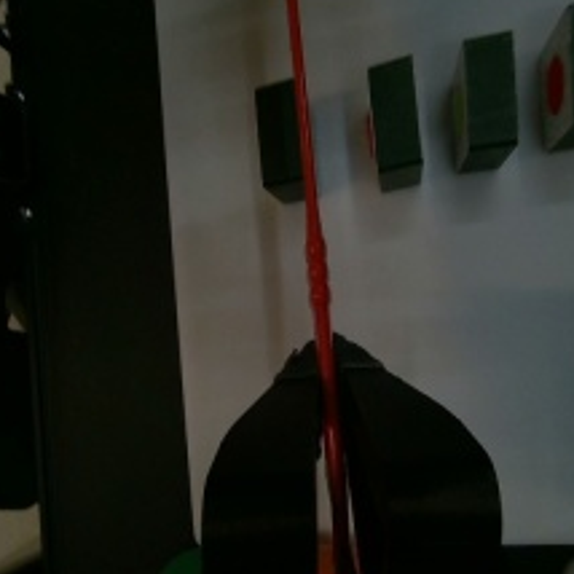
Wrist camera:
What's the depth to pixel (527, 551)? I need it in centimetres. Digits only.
20.3

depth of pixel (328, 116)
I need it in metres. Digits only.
0.246

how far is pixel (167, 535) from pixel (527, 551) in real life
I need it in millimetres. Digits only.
208

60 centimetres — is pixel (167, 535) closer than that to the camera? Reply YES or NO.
YES

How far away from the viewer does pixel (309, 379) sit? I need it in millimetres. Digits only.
105

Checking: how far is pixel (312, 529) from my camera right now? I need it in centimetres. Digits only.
6.9

